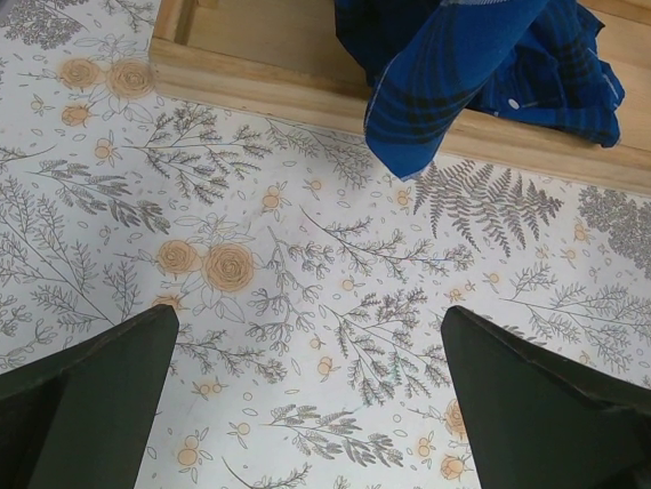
What's the depth of the spot at pixel column 466, row 397 in this frame in millimeters? A rough figure will do. -> ~128 mm.
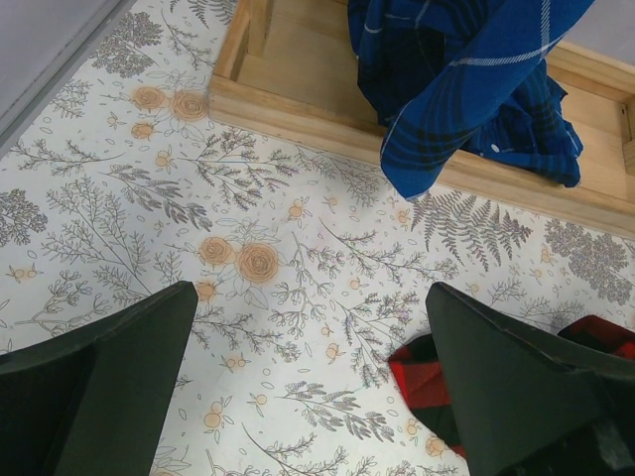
What's the depth of the spot at pixel column 237, row 162 in this frame in millimeters? A rough figure will do. -> ~392 mm.
